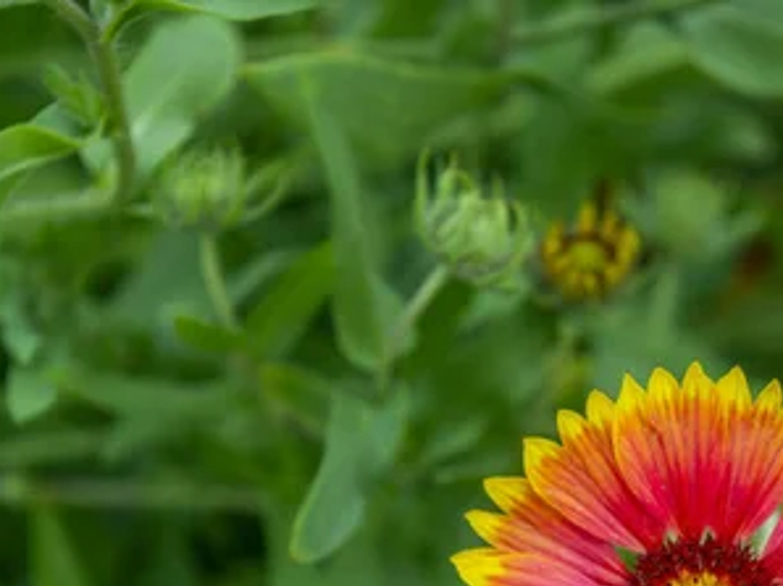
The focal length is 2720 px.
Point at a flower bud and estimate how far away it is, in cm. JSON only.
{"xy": [471, 227], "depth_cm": 40.3}
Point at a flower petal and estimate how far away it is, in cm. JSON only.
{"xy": [713, 450], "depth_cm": 37.3}
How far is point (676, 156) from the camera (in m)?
0.544
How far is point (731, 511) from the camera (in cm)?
38.0
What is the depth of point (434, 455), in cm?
45.7
